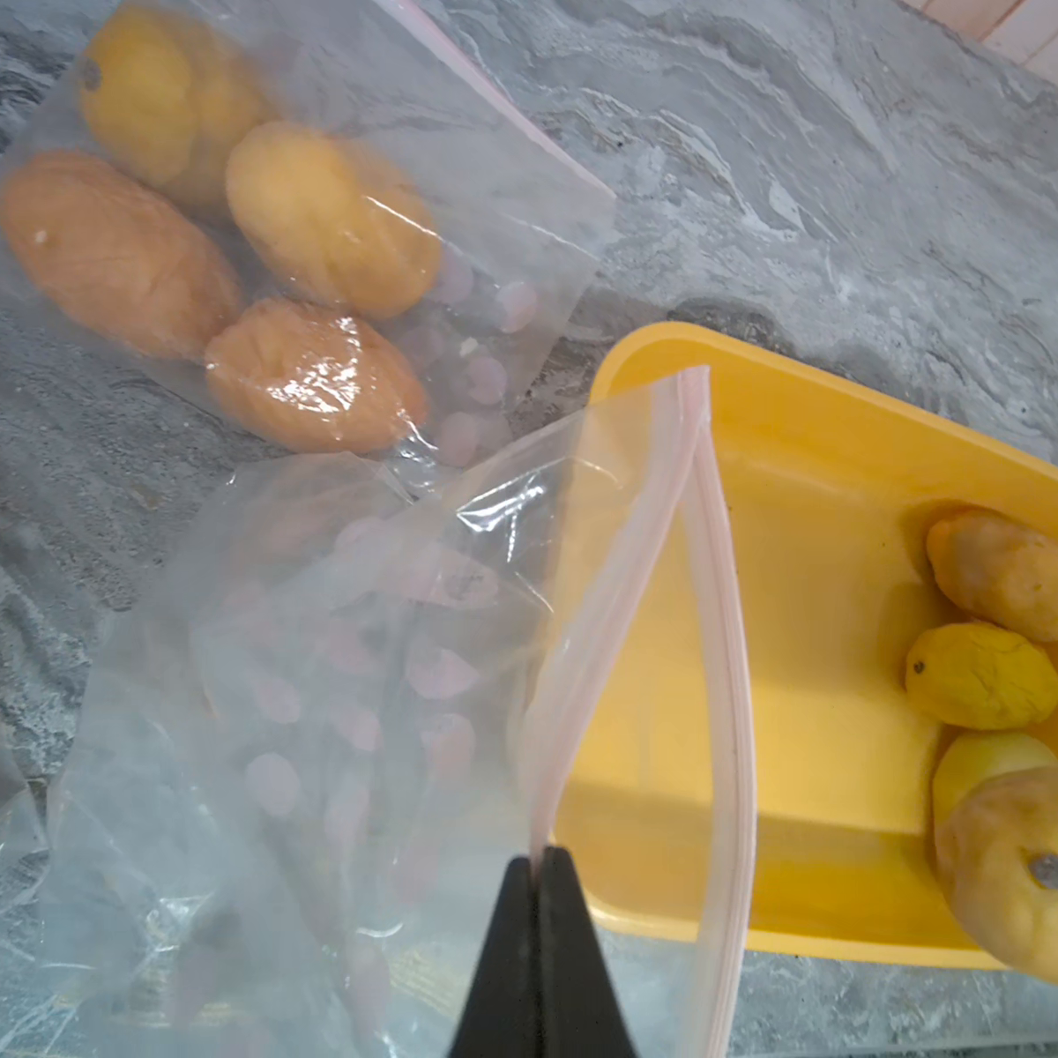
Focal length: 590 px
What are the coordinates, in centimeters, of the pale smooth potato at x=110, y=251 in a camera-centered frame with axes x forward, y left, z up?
(22.1, 16.0, 10.1)

